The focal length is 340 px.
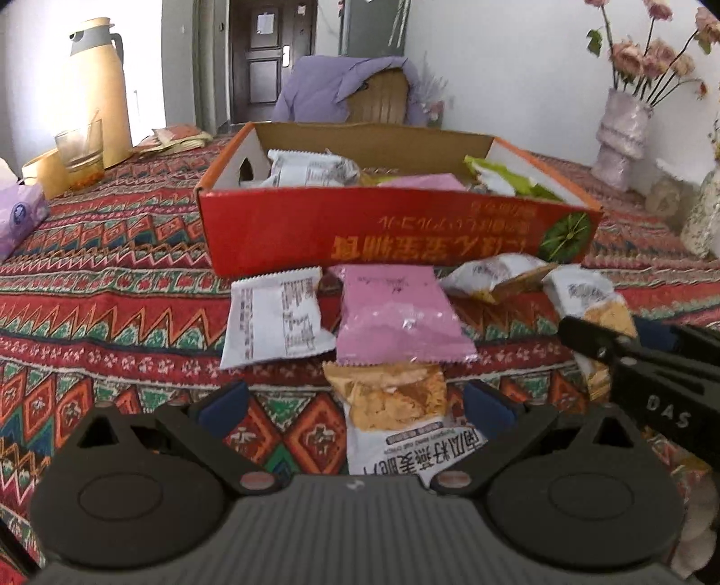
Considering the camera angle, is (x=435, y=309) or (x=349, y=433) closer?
(x=349, y=433)

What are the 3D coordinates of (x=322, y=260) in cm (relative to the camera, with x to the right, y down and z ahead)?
(-2.4, -2.8, 23.5)

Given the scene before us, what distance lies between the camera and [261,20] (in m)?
3.163

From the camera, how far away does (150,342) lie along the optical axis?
182 millimetres

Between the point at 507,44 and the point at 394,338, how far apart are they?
1.577 meters

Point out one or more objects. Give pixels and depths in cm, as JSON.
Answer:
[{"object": "red cardboard box", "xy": [396, 234], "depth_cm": 22.7}, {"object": "crisp packet", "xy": [392, 405], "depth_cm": 14.8}]

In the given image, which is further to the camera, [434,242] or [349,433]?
[434,242]

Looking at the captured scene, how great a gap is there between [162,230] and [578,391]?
37.0 cm

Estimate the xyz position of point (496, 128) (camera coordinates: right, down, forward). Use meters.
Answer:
(0.641, -0.788, 1.311)

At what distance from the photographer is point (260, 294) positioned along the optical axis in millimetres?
205

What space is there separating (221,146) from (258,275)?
419mm

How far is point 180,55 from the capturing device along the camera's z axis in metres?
2.061

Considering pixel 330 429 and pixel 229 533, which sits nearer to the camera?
pixel 229 533

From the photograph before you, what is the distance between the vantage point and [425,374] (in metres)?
0.167

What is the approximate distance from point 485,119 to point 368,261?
60.98 inches

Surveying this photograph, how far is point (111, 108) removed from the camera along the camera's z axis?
41.3 centimetres

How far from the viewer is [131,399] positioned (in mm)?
149

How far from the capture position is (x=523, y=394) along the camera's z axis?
172 millimetres
